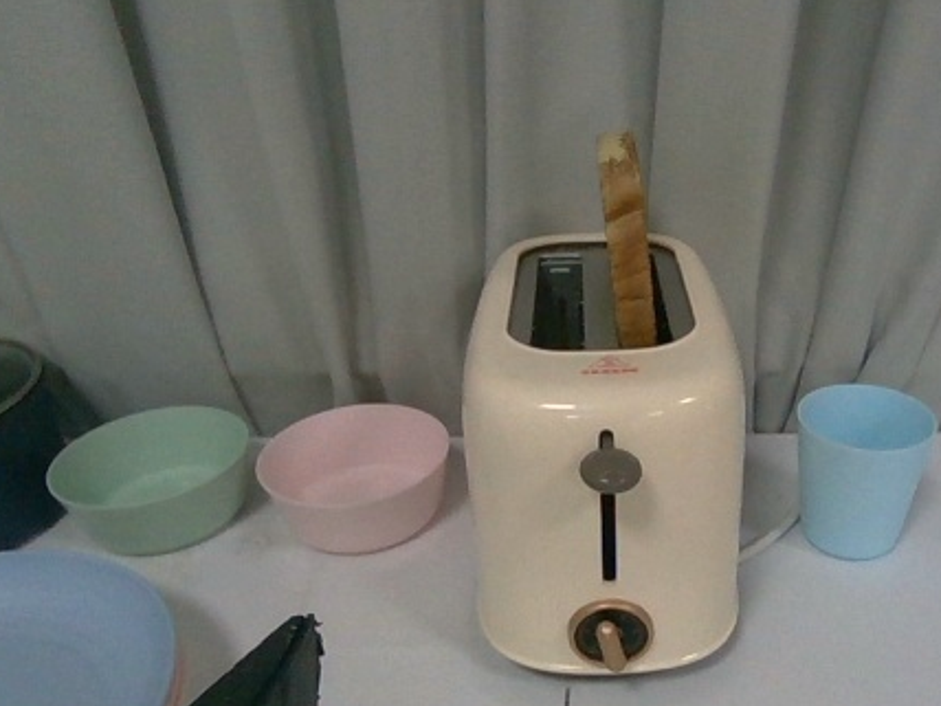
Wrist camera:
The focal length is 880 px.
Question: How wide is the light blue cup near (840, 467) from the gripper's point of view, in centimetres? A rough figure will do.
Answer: Probably around 6 cm.

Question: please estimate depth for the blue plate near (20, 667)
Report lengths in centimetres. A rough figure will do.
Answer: Somewhere near 44 cm.

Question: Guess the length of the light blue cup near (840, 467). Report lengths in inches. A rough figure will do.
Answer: 4 in, roughly.

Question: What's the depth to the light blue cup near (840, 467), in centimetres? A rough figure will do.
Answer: Depth: 48 cm.

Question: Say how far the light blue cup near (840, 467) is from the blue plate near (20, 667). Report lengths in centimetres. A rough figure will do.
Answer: Somewhere around 44 cm.

